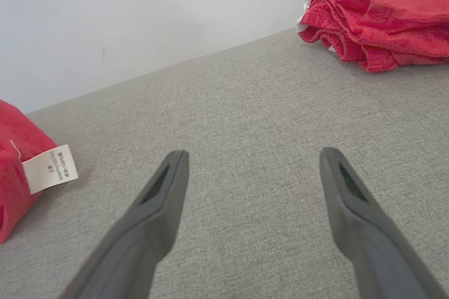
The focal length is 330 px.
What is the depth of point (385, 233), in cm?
7.5
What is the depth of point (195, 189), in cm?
21.8
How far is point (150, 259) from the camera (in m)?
0.08
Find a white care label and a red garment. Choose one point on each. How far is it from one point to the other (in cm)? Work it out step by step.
White care label: pixel (48, 169), depth ≈ 23.6 cm
Red garment: pixel (413, 26), depth ≈ 25.4 cm
Gap across the image ≈ 29.4 cm
Depth gap = 25.4 − 23.6 = 1.8 cm
Distance = √(gap across the image² + depth gap²) = √(29.4² + 1.8²) = 29.5 cm
